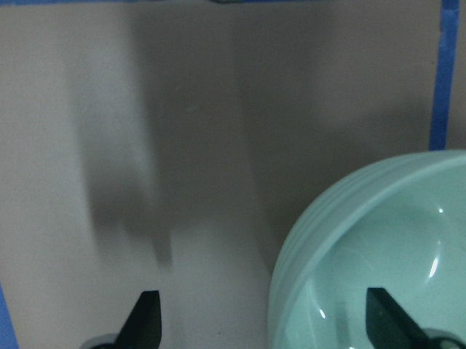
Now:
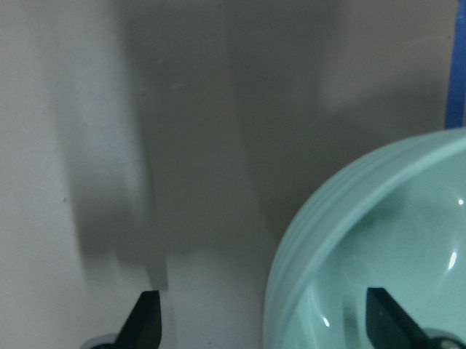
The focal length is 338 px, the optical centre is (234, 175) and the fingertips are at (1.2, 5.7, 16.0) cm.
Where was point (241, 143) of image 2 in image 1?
[246, 154]
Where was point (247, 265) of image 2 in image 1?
[251, 262]
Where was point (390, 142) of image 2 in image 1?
[384, 158]
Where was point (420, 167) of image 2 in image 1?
[410, 181]
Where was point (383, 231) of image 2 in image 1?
[375, 234]
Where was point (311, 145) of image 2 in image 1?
[310, 157]
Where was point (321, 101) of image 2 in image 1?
[319, 119]
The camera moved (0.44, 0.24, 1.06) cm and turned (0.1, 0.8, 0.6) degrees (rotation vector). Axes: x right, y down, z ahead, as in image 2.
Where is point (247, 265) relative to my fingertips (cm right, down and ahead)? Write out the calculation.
In image 1: (251, 262)
Lens distortion: small
Without the rotation = (251, 262) rotated by (-0.1, -0.8, -0.6) degrees = (247, 262)
Shift in y = 262 − 265 = -3 px, too small to triangulate
Depth ≈ 16.3 cm
Right of the camera = (x − centre x) × depth / focal length = (247 − 234) × 16.3 / 338 = 0.6 cm
Down from the camera = (y − centre y) × depth / focal length = (265 − 175) × 16.3 / 338 = 4.3 cm
Offset = (right, down, depth) − fingertips = (0.6, 4.3, 16.3) − (1.2, 5.7, 16.0) = (-0.6, -1.4, 0.3) cm
Between the fingers? maybe
